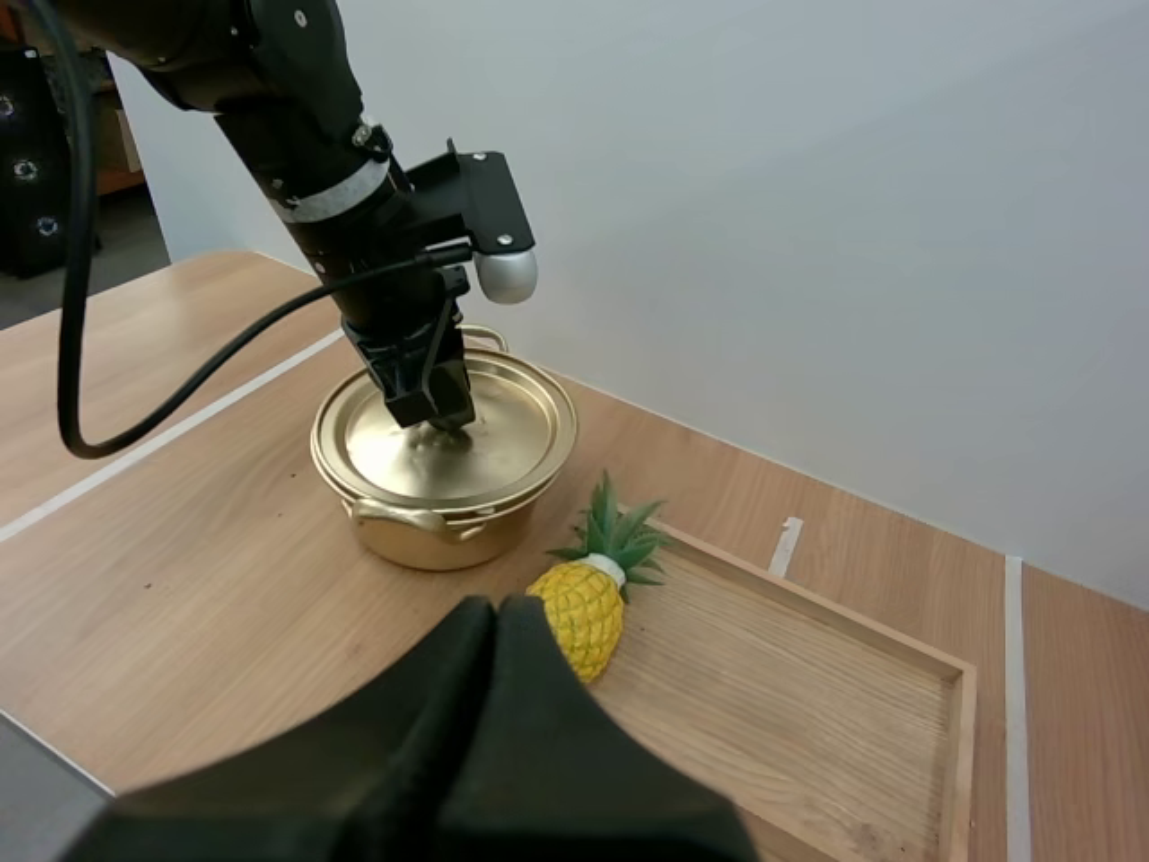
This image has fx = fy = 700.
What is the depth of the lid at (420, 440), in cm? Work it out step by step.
True size ≈ 17.2 cm
Edges: (316, 462), (573, 409)
Size in pixels = √((573 - 316)² + (462 - 409)²) = 262 px
Depth = focal length × true size / size in pixels = 700 × 17.2 / 262 = 46.0 cm
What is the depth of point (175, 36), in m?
0.24
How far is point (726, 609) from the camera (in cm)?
45.8
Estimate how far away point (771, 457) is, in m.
0.60
